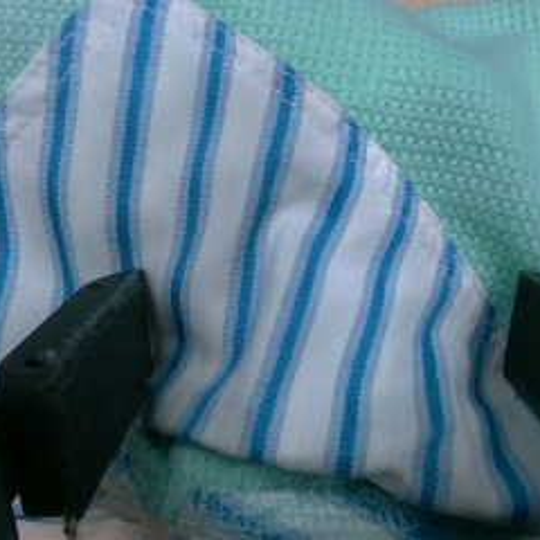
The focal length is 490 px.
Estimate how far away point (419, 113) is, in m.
0.088
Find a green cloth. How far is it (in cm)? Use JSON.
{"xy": [498, 91], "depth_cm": 8.9}
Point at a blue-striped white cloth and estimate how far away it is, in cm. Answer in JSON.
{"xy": [160, 158], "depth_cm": 8.9}
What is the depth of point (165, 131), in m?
0.088
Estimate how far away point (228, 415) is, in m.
0.088
